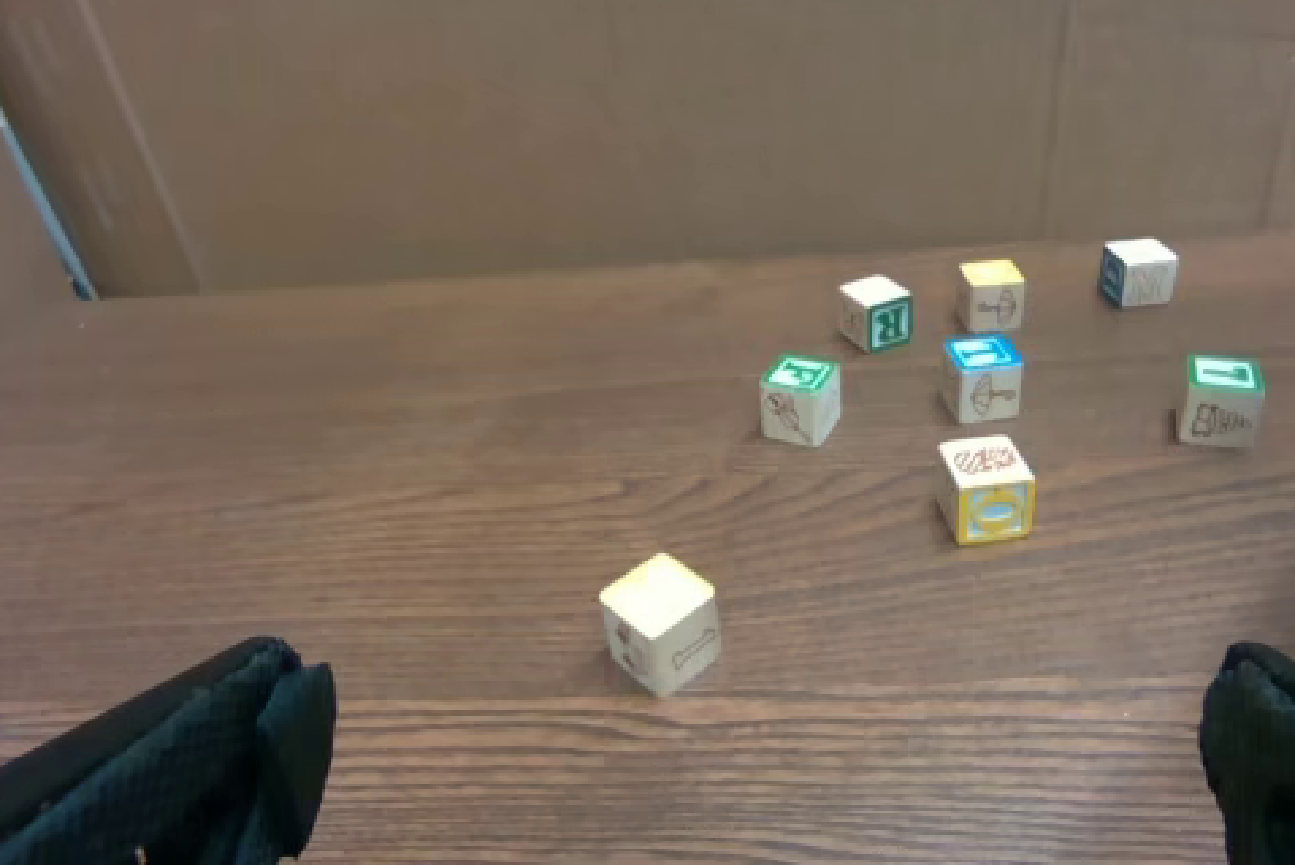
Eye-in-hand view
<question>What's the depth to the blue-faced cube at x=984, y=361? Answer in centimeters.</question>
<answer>41.6cm.</answer>
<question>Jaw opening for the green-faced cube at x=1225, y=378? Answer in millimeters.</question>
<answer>33mm.</answer>
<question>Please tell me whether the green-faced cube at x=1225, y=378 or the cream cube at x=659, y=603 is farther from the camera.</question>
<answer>The green-faced cube.</answer>
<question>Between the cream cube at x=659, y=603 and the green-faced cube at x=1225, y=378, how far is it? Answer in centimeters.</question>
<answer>26.8cm.</answer>
